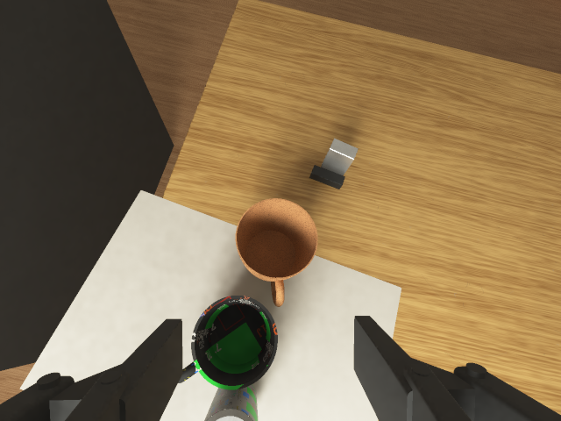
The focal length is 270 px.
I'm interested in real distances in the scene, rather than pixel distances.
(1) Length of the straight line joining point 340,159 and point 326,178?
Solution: 40 mm
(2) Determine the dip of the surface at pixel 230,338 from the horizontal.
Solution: 0 deg
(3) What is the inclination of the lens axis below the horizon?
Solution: 69 deg
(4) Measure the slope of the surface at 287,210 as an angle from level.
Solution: 87 deg
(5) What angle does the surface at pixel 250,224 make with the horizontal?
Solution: 85 deg
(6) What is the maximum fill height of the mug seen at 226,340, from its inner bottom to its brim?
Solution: 92 mm
